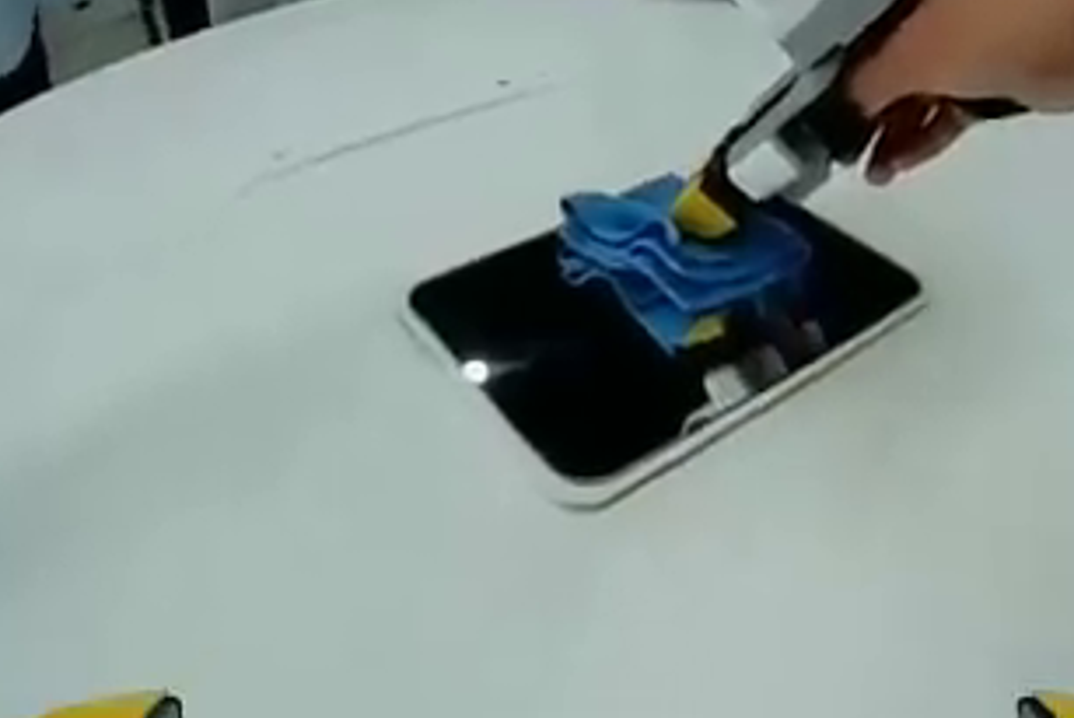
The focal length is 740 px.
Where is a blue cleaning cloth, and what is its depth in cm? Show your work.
Pixel: (680, 278)
Edges: (565, 218), (772, 303)
Size in the image = √((772 - 565)² + (303 - 218)²) = 224 px
Actual size ≈ 11.7 cm
Distance from the camera = focal length · actual size / size in the image = 740 · 11.7 / 224 = 38.7 cm
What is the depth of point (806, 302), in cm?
36.5
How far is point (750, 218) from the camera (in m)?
0.369
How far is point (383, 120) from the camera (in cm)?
56.2
